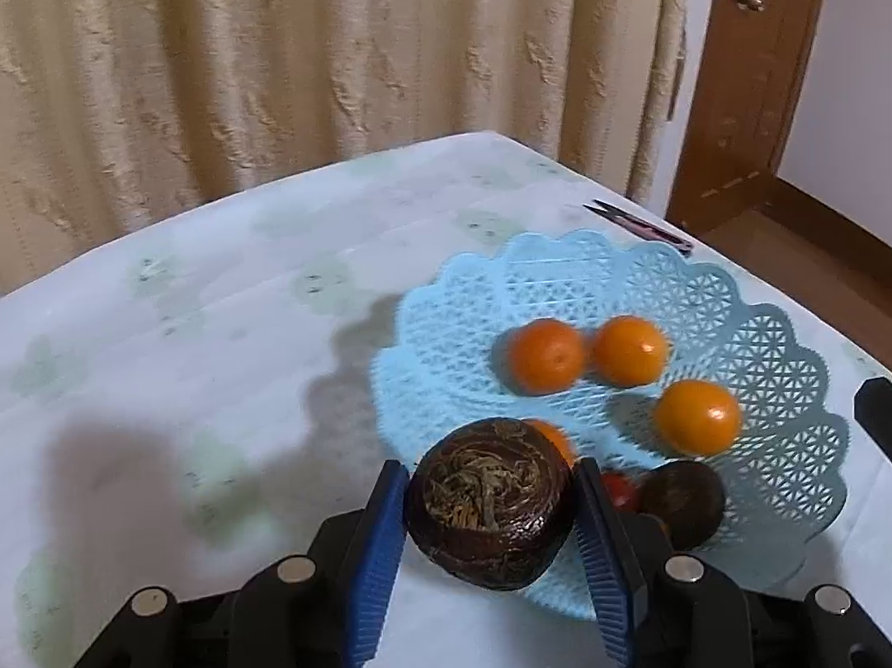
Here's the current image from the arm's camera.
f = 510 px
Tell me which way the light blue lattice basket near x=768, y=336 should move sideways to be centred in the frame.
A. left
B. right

A. left

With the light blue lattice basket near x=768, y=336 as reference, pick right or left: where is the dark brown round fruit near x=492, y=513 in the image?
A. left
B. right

A. left

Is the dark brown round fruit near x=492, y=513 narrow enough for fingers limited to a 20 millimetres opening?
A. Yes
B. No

B. No

